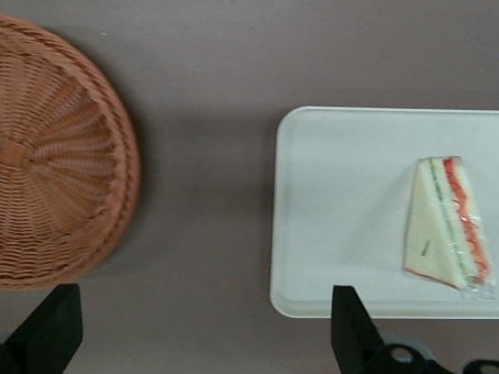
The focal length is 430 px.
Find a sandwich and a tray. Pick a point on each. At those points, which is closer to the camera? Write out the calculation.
Sandwich: at (450, 235), depth ≈ 43.7 cm
Tray: at (336, 216), depth ≈ 50.8 cm
Comparison: 43.7 < 50.8
Answer: sandwich
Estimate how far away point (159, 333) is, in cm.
54.9
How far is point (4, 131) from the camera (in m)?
0.465
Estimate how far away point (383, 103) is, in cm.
47.6
